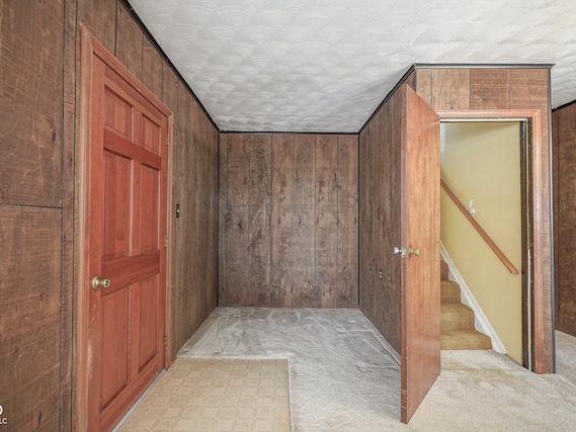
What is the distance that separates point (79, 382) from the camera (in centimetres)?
134

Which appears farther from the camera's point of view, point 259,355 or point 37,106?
point 259,355

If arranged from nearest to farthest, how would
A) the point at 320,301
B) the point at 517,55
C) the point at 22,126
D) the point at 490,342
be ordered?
the point at 22,126, the point at 517,55, the point at 490,342, the point at 320,301

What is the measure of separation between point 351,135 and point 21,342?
4.02m

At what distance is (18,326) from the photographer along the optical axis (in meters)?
1.04

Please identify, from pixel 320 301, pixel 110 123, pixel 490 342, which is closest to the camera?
pixel 110 123

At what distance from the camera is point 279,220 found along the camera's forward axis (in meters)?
4.21

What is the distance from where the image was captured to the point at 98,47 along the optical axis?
4.73 ft

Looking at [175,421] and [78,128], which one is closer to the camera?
[78,128]

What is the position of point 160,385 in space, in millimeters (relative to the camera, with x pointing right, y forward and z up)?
(-890, 2114, -1185)

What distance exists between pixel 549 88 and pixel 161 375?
3727 millimetres

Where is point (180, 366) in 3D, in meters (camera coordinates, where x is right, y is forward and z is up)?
(-0.85, 2.40, -1.19)

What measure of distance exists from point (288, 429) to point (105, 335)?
111 centimetres

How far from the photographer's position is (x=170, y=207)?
238 centimetres

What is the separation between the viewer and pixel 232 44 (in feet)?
6.87

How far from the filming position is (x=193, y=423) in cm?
174

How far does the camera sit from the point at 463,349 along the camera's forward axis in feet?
9.04

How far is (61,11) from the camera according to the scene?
4.04ft

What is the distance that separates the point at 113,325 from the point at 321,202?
3033 millimetres

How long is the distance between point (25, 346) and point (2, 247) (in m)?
0.37

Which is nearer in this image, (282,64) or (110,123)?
(110,123)

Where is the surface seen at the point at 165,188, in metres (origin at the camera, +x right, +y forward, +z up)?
(-0.93, 2.30, 0.21)

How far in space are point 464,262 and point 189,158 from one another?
303cm
